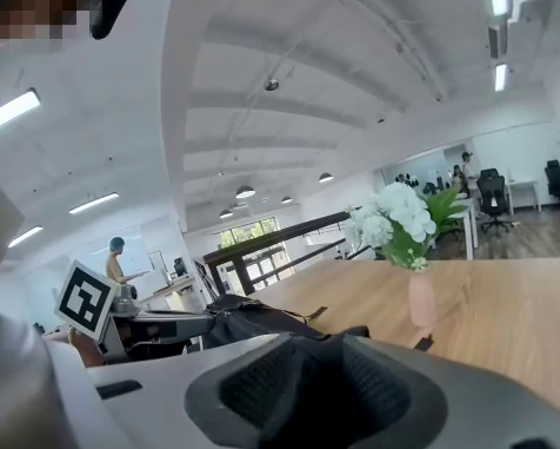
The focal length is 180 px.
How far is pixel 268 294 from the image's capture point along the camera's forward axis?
0.791m

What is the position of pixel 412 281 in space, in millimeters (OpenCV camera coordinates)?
(248, 103, 264)

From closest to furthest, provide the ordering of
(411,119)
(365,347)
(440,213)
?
(365,347) → (440,213) → (411,119)

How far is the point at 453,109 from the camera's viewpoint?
2801 mm

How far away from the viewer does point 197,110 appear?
3177mm

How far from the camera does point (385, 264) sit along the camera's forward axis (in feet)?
2.129

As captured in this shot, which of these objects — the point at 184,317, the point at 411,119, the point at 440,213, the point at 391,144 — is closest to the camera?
the point at 184,317

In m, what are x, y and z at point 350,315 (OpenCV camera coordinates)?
(0.178, 0.237, 0.400)

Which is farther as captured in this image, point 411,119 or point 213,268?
point 411,119

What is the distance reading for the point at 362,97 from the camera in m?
3.551

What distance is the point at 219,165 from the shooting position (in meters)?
4.909

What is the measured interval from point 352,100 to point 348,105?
0.617ft

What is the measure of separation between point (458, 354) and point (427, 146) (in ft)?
18.674

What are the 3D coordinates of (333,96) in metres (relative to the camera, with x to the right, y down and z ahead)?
(1.076, -2.956, 3.530)

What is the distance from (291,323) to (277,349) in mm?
262

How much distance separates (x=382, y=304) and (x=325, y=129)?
5571 millimetres

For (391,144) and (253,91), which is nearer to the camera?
(253,91)

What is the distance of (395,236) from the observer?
0.689 ft

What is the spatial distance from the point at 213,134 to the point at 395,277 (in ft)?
15.218

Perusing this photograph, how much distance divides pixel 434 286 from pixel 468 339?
0.723 ft

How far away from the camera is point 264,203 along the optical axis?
236.90 inches

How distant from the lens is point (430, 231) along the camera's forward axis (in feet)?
0.577

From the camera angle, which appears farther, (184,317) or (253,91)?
(253,91)
